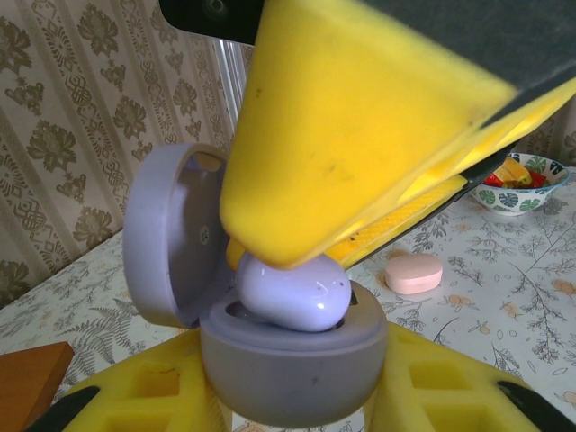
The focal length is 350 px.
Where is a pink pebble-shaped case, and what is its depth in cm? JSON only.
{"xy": [414, 273], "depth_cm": 35.7}
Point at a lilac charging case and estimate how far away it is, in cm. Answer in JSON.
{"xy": [288, 360], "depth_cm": 5.6}
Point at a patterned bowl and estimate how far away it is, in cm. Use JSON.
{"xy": [526, 184], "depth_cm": 45.1}
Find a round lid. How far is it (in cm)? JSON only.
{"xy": [166, 234], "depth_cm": 5.7}
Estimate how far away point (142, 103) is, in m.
0.620
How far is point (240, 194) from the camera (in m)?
0.053
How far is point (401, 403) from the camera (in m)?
0.055
